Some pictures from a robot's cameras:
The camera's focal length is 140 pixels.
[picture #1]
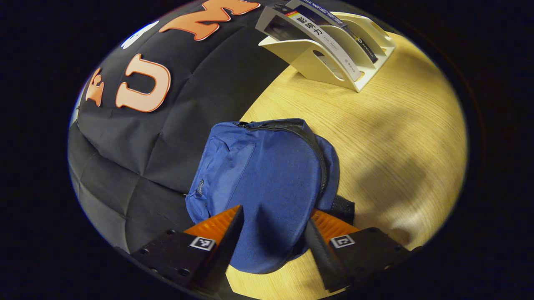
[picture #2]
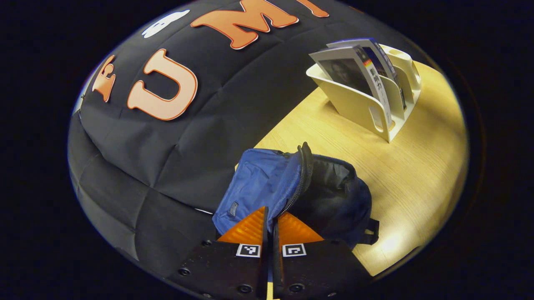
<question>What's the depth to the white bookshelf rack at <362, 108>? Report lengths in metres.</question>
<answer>About 0.218m.</answer>
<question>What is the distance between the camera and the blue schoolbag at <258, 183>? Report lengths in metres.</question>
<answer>About 0.356m.</answer>
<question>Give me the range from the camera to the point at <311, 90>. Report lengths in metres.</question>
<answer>About 0.558m.</answer>
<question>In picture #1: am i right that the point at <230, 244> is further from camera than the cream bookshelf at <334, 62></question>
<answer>No.</answer>
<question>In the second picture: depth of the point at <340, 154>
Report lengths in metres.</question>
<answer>About 0.322m.</answer>
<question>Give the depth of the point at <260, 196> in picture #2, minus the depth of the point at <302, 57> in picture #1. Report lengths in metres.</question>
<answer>0.129m.</answer>
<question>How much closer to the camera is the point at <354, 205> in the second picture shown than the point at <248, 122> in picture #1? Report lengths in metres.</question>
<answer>0.358m.</answer>
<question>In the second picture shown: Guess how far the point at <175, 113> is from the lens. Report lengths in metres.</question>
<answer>About 0.445m.</answer>
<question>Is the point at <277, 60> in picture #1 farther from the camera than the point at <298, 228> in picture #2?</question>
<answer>Yes.</answer>
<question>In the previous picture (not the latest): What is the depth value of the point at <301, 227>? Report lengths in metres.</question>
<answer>About 0.106m.</answer>
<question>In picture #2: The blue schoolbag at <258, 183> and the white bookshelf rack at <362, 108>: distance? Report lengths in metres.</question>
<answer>About 0.337m.</answer>
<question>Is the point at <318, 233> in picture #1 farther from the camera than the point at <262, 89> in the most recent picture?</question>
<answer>No.</answer>
